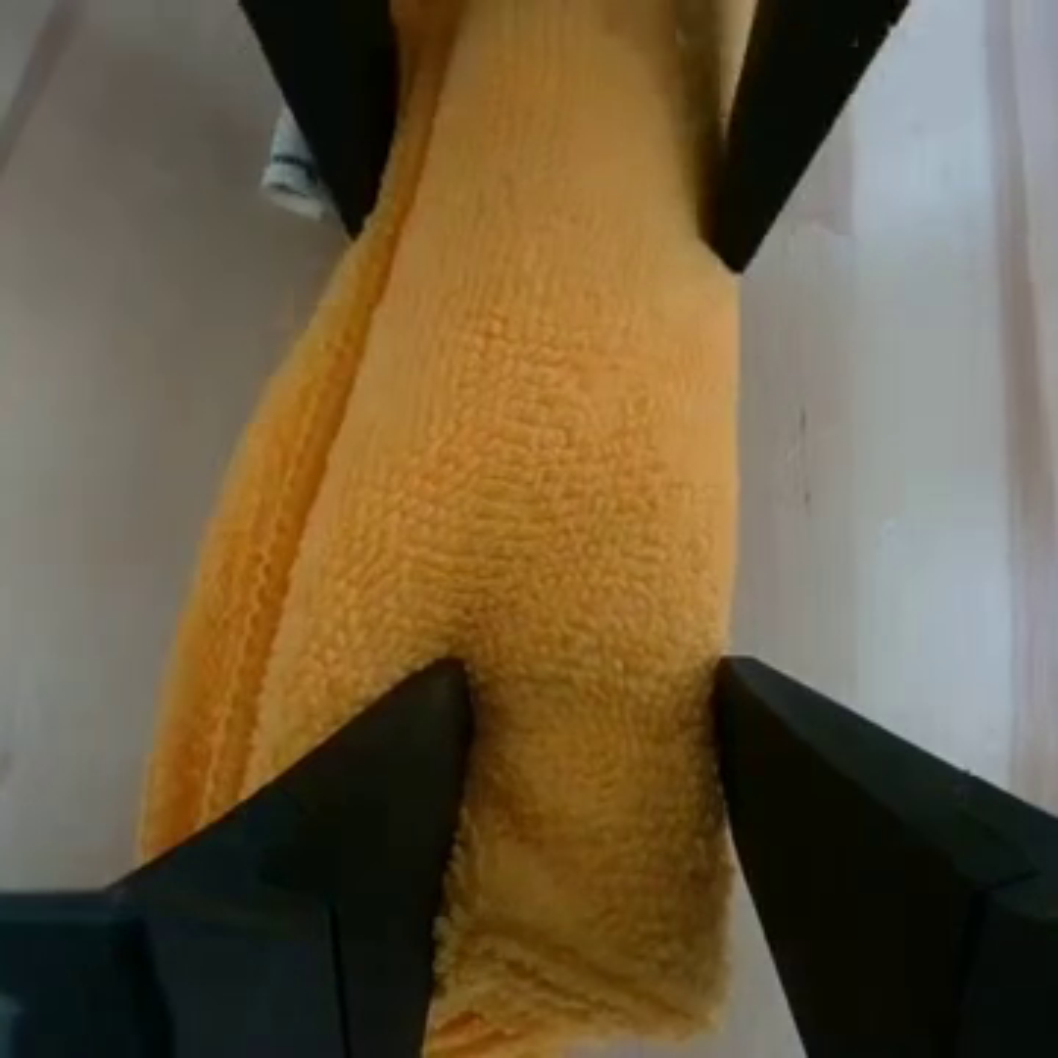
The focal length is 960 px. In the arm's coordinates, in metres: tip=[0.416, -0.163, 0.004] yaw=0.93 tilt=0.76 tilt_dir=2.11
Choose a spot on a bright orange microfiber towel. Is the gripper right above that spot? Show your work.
Bright orange microfiber towel: at (477, 512)
Spot straight below the gripper: (578, 703)
Offset right in the image ≈ -0.013 m
Offset up in the image ≈ 0.020 m
Image right, in the arm's axes = (cos(yaw), sin(yaw)) = (cos(0.93), sin(0.93)) = (0.598, 0.802)
Image up, in the arm's axes = (-sin(yaw), cos(yaw)) = (-0.802, 0.598)
Move = offset right × image right + offset up × image up = -0.013 × (0.598, 0.802) + 0.020 × (-0.802, 0.598) = (-0.024, 0.002) m
New position = tip + move = (0.416, -0.163) + (-0.024, 0.002) = (0.392, -0.161) m
Distance to move = √((-0.024)² + 0.002²) = 0.024 m
Lined up (within 0.02 m)? 0.024 ≥ 0.02, so no
